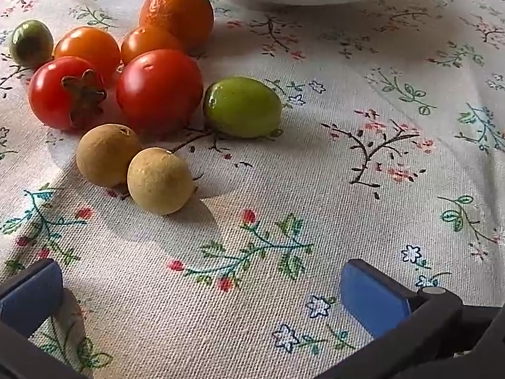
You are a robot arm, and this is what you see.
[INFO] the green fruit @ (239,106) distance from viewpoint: 0.176 m
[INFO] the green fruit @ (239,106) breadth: 0.034 m
